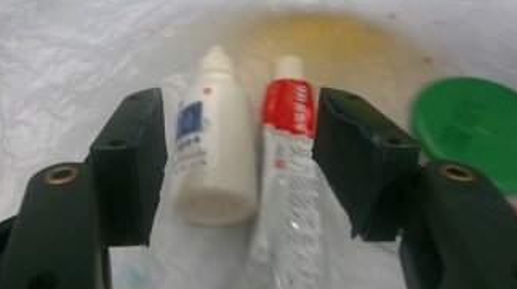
[request] Teleop here, how wide is the small white plastic dropper bottle at pixel (213, 197) so I can set the jaws? No need to be exact.
[reply] roughly 30 millimeters
[request] distance from the green lid at pixel (482, 126) to the small white plastic dropper bottle at pixel (213, 197)? No need to be exact.
[reply] I get 84 millimeters.
[request] Tell which is farther away: the small white plastic dropper bottle at pixel (213, 197) or the green lid at pixel (482, 126).
[reply] The small white plastic dropper bottle.
